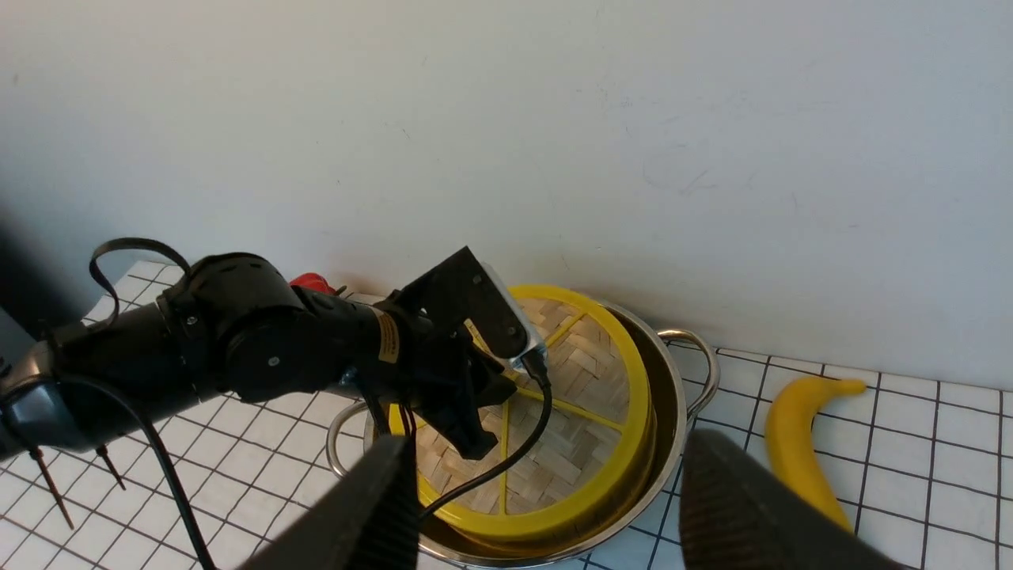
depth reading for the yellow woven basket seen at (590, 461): 55.4 cm
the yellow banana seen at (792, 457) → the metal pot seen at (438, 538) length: 29.1 cm
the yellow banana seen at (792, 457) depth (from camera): 58.3 cm
